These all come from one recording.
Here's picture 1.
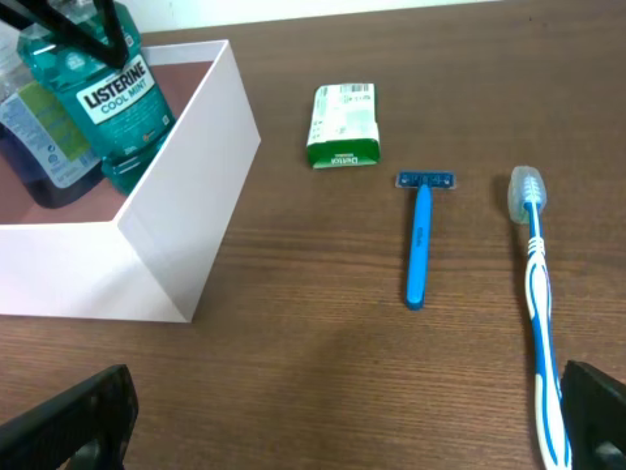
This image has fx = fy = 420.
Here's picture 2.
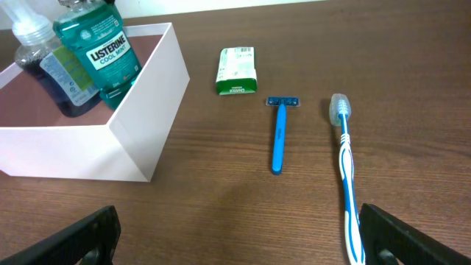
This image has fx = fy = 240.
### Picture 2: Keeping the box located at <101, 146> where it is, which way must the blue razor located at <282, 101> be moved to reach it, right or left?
left

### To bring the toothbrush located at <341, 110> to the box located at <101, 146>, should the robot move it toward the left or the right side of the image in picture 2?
left

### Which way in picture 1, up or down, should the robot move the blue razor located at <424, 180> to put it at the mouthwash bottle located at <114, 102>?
up

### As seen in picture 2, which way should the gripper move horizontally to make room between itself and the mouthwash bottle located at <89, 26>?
right

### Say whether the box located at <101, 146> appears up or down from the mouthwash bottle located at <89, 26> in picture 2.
down

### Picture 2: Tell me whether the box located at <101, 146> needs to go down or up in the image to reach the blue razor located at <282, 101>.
up

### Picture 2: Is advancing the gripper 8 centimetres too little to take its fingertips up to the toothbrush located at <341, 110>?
yes

